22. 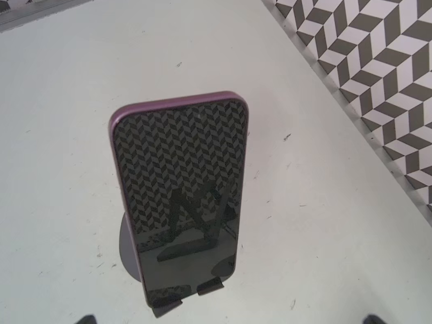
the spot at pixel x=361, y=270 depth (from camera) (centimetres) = 31.2
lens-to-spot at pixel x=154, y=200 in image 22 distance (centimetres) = 15.1
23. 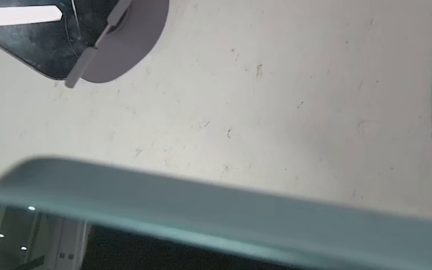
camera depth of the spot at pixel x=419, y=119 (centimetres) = 14.9
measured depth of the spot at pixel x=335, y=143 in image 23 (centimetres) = 16.3
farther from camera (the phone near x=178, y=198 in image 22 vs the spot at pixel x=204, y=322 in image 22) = spot at pixel x=204, y=322 in image 22
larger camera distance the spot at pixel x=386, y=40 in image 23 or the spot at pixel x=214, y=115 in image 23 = spot at pixel x=214, y=115 in image 23
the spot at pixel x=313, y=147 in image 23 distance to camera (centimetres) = 16.8
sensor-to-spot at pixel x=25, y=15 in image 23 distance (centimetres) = 16.7
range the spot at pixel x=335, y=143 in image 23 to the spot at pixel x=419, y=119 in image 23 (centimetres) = 3.5
